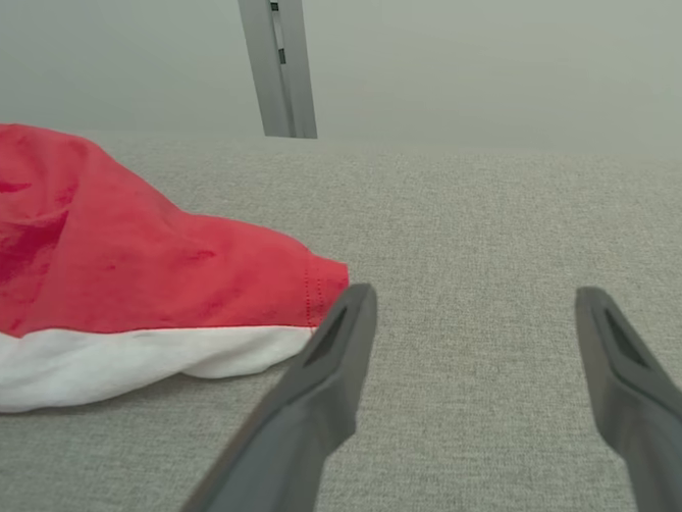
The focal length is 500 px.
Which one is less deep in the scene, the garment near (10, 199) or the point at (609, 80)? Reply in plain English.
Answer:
The garment near (10, 199) is the nearer one.
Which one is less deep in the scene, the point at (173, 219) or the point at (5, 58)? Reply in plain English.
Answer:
The point at (173, 219) is the nearer one.
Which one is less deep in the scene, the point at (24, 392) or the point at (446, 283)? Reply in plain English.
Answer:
The point at (24, 392) is the nearer one.
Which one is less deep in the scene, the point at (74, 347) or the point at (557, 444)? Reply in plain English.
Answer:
The point at (557, 444) is the nearer one.
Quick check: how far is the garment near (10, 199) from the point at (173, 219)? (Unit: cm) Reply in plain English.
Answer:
7.2 cm
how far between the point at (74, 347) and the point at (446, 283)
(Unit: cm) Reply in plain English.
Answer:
16.4 cm or so.
